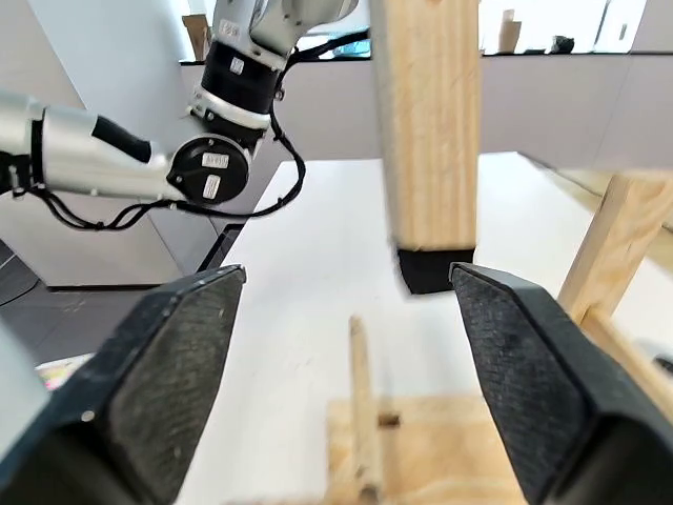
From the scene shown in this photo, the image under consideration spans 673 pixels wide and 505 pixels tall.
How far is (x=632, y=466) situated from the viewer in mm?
46

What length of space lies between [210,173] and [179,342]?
280mm

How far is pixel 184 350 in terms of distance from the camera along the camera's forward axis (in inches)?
2.60

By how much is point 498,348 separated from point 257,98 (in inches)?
11.25

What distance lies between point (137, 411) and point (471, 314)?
0.079m

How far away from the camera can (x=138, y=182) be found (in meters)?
0.296

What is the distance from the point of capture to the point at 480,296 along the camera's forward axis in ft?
0.275

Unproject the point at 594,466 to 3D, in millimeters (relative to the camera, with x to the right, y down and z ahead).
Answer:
(40, 33, 51)

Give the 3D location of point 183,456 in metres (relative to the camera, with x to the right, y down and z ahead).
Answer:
(-0.033, 0.040, 0.066)

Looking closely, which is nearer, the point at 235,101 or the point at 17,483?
the point at 17,483

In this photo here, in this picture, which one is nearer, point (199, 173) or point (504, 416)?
point (504, 416)

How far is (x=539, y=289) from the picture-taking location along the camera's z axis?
68 millimetres

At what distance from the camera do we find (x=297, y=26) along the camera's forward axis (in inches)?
9.52

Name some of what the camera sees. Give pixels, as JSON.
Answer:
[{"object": "loose wooden leg", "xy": [426, 126]}]

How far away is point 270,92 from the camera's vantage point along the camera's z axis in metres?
0.283

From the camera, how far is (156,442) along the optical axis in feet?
0.191

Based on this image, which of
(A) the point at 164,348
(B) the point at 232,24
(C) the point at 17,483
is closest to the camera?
(C) the point at 17,483
